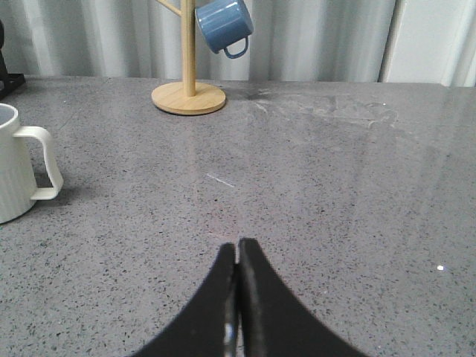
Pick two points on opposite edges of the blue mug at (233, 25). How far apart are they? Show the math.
Real span ≈ 7.4 cm
Opposite edges: (204, 38), (250, 18)
Span in pixels = √((250 - 204)² + (38 - 18)²) = 50 px
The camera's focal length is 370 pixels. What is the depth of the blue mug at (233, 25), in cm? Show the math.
Distance from the camera = focal length × real span / span in pixels = 370 × 7.4 / 50 = 54.8 cm
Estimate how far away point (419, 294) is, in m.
0.295
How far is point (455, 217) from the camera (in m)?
0.381
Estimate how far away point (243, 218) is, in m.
0.370
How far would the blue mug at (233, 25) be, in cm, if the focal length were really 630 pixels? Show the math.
Distance from the camera = focal length × real span / span in pixels = 630 × 7.4 / 50 = 93.2 cm
